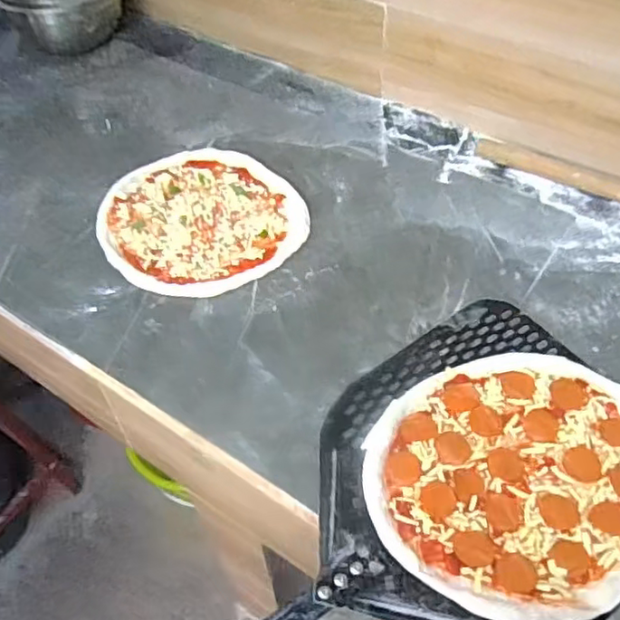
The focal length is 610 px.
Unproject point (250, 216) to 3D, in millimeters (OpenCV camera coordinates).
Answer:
(-92, -140, 940)

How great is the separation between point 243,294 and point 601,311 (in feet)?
1.552

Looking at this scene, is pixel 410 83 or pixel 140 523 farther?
pixel 140 523

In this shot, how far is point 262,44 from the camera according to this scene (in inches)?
48.80

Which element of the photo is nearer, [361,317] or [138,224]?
[361,317]

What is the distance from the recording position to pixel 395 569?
60.2 cm

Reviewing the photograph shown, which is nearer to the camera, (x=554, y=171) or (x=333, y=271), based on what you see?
(x=333, y=271)

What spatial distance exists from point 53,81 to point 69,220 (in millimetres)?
402

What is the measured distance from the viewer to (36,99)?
1.165m

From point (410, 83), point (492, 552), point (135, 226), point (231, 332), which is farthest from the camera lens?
point (410, 83)

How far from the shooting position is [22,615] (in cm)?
147.4

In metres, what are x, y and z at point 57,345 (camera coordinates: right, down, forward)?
(-0.337, 0.047, 0.799)

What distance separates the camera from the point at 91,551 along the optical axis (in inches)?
62.07

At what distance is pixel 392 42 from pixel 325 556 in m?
0.820

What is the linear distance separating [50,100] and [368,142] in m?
0.608

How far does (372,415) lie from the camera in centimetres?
72.2

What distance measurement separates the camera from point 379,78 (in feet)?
3.637

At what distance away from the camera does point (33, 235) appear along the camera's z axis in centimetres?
93.4

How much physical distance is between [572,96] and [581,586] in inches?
26.19

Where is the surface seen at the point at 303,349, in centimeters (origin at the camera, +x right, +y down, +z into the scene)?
(-0.9, 5.2, 78.8)

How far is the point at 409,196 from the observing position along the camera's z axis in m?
0.973

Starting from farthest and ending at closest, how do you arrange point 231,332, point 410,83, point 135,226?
point 410,83 > point 135,226 > point 231,332

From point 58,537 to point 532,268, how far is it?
53.83 inches
